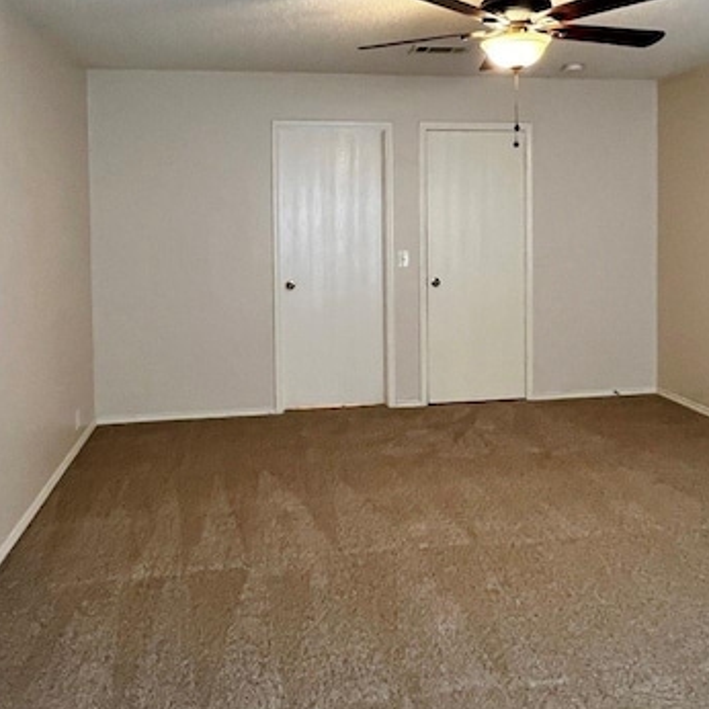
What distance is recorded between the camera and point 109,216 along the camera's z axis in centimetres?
461

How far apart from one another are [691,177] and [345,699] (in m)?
4.13

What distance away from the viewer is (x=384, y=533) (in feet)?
10.7

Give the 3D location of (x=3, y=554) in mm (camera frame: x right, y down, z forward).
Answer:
(-1484, 814, 3090)

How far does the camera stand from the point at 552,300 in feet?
17.1

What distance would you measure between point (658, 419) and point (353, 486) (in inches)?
91.3

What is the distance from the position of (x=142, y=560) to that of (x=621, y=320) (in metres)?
3.88

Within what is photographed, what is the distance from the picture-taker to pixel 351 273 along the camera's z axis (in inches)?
196

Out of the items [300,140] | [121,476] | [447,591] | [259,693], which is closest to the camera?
[259,693]

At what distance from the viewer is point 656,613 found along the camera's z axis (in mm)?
2642

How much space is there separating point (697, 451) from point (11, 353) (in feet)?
12.3

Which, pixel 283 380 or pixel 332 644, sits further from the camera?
pixel 283 380

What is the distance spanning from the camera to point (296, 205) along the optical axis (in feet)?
15.7

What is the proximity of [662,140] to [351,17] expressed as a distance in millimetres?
2937

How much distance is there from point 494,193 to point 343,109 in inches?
50.9

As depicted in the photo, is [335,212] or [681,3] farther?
[335,212]

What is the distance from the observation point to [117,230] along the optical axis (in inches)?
183

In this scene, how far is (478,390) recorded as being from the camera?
5.28m

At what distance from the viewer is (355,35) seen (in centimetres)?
359

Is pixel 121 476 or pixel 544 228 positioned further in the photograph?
pixel 544 228

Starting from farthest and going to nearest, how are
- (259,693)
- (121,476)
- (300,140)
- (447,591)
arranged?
(300,140) > (121,476) > (447,591) > (259,693)

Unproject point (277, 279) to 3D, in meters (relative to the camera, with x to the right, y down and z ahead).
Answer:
(-0.54, -0.55, 4.85)

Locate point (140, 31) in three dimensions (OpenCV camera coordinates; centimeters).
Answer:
(-115, -173, 346)
